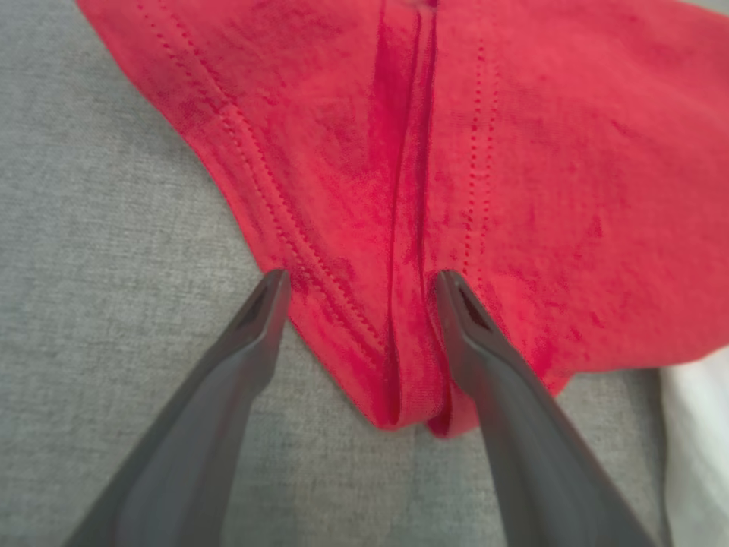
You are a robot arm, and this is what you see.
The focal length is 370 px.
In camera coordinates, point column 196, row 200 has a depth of 10.5 centimeters.
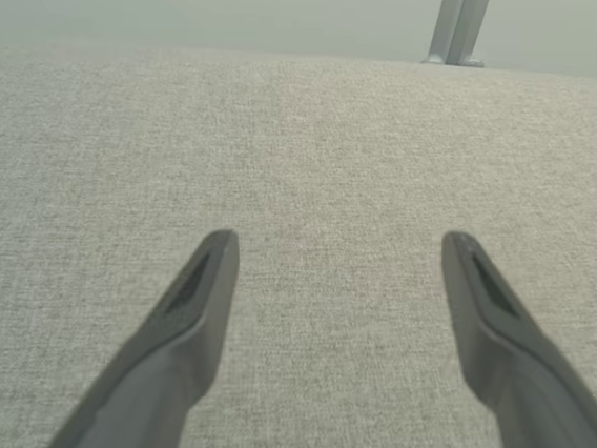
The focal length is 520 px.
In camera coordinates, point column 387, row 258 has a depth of 20.0 centimeters.
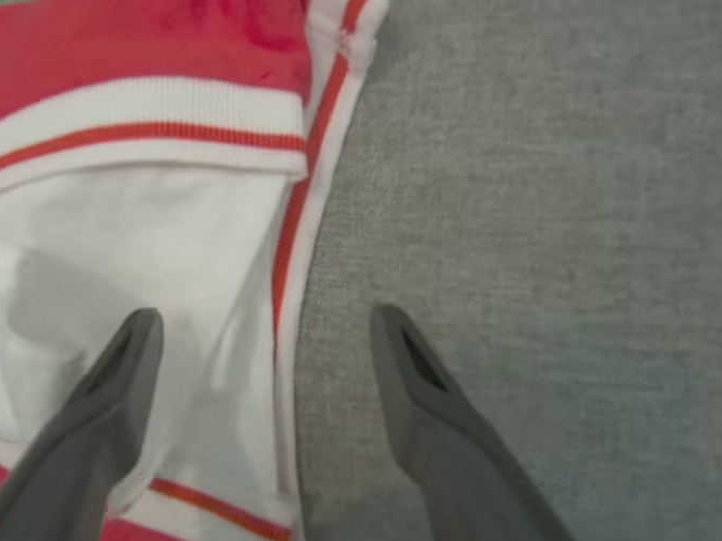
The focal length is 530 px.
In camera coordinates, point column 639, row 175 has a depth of 10.9 centimeters.
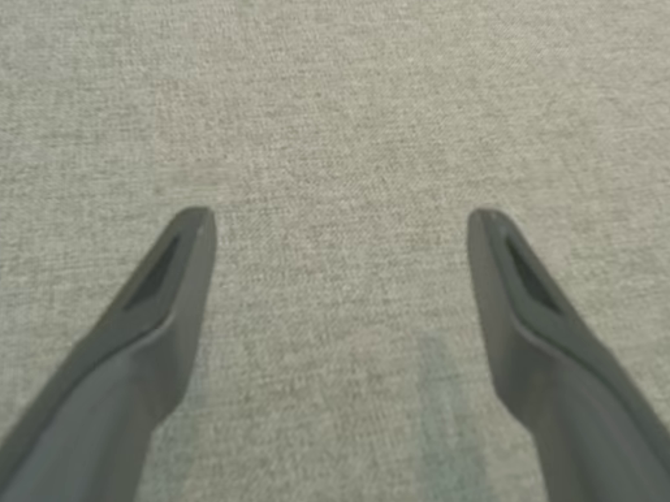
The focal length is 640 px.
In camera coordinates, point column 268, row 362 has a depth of 11.9 centimeters.
